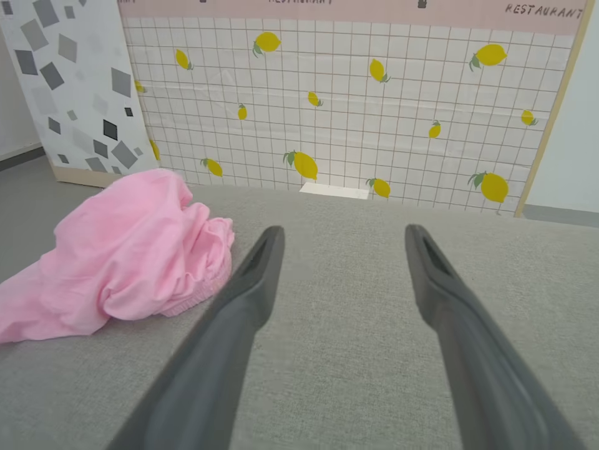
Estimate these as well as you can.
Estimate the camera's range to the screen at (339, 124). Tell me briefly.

Seen from the camera, the screen at (339, 124) lies at a depth of 86.8 centimetres.

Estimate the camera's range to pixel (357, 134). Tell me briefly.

Seen from the camera, pixel (357, 134) lies at a depth of 86.6 centimetres.

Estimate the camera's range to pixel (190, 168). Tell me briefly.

Seen from the camera, pixel (190, 168) lies at a depth of 111.4 centimetres.

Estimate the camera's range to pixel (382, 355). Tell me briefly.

Seen from the camera, pixel (382, 355) lies at a depth of 22.9 centimetres.

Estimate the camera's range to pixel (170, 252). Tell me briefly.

Seen from the camera, pixel (170, 252) lies at a depth of 24.9 centimetres.

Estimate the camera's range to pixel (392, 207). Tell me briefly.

Seen from the camera, pixel (392, 207) lies at a depth of 43.2 centimetres.

